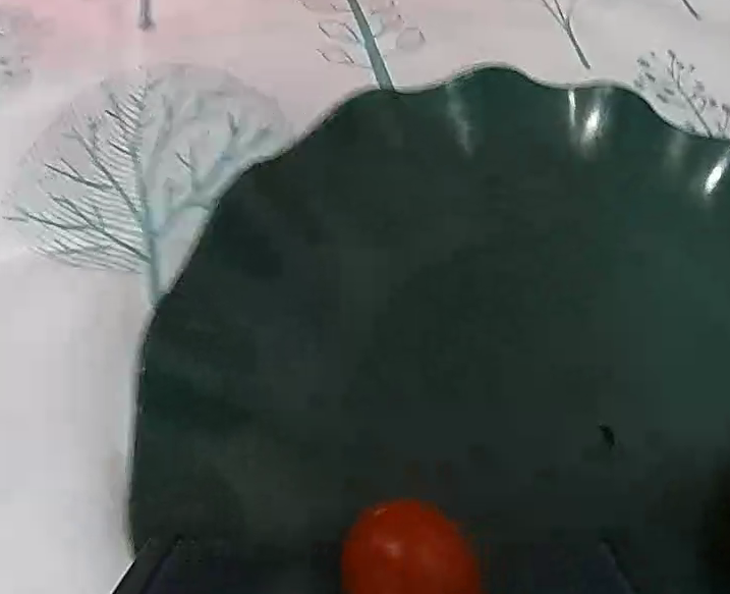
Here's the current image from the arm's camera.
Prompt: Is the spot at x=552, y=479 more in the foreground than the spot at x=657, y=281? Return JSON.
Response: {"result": true}

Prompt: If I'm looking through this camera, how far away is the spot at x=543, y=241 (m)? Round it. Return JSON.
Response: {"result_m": 0.19}

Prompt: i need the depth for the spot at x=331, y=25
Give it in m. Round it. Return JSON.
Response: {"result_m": 0.24}

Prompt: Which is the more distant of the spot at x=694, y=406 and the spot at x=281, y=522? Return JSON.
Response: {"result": "spot at x=694, y=406"}

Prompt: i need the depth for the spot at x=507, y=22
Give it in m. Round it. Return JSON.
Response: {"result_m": 0.25}

